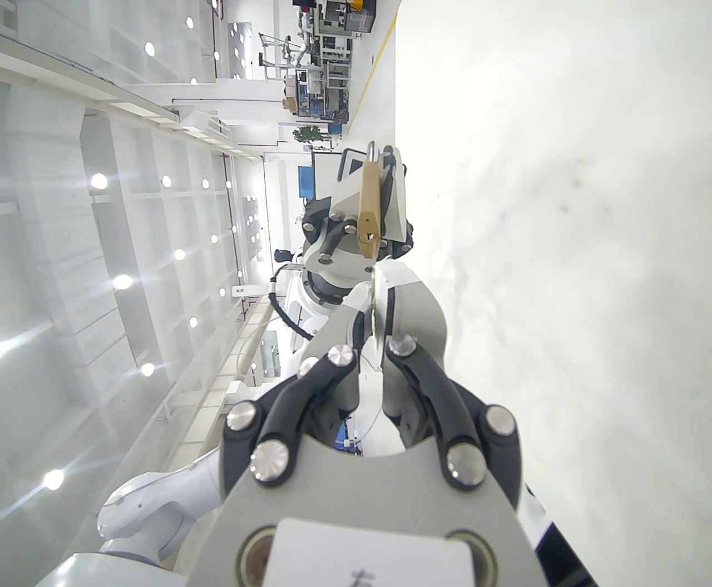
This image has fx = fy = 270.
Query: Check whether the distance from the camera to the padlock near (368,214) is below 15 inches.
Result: Yes.
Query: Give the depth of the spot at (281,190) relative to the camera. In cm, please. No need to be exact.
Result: About 552 centimetres.
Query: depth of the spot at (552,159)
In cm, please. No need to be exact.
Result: About 18 centimetres.
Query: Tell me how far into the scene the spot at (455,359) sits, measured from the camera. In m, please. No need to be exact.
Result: About 0.34 metres.
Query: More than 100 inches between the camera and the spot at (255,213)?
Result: Yes.
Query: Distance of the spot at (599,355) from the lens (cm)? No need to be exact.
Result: About 16 centimetres.
